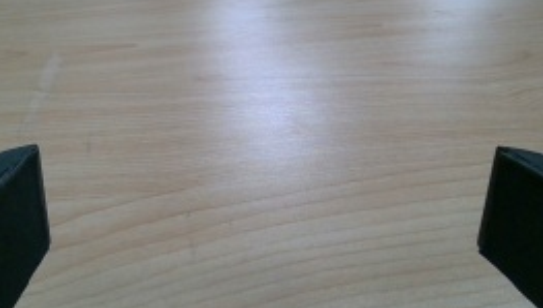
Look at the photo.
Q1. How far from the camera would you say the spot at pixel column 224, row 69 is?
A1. Approx. 269 mm.

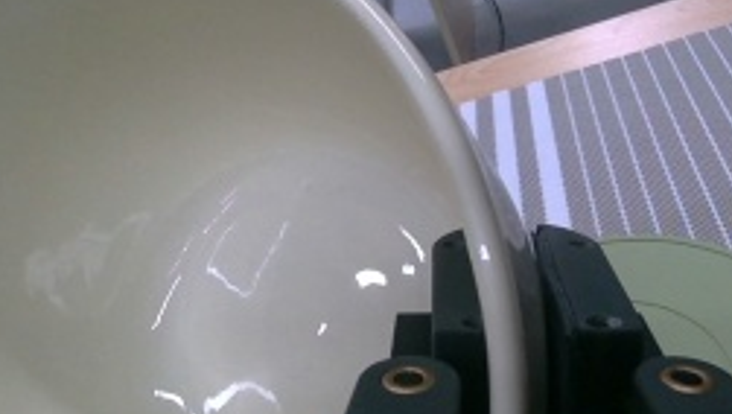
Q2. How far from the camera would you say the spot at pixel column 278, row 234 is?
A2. Approx. 176 mm.

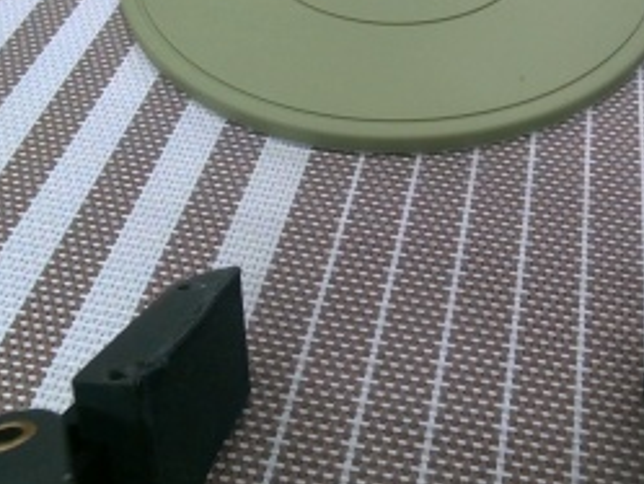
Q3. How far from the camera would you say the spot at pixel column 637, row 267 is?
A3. Approx. 108 mm.

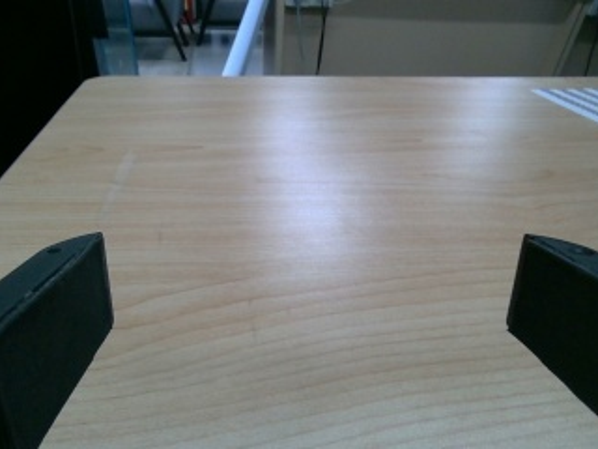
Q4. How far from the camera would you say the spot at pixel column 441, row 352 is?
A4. Approx. 163 mm.

